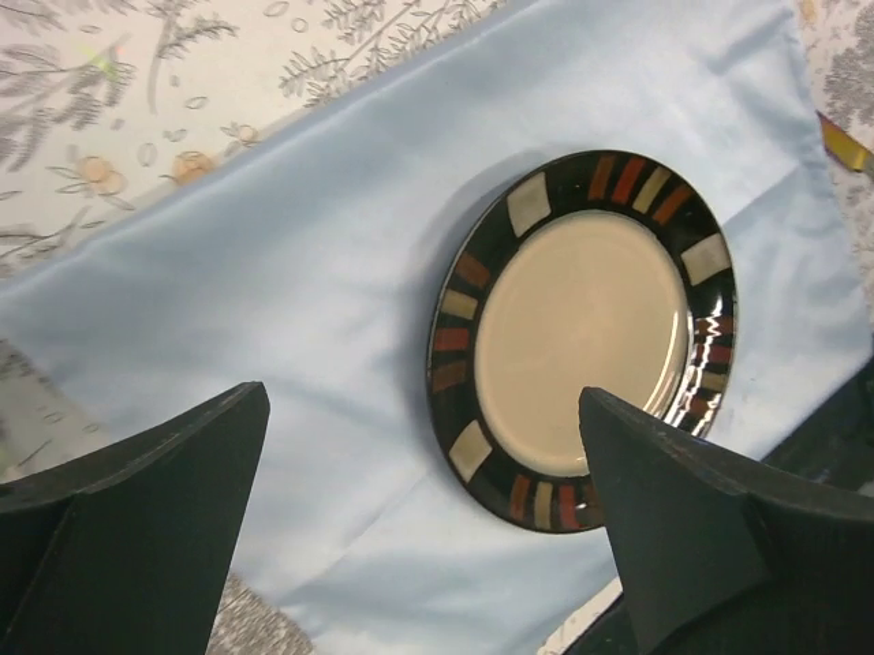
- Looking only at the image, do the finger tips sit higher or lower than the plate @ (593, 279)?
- In the image, the finger tips appear lower than the plate @ (593, 279).
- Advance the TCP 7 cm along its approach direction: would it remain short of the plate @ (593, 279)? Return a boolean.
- True
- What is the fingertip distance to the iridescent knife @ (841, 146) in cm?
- Roughly 43.9 cm.
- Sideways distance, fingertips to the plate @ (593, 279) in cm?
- Best guess: 9.9 cm to the right.
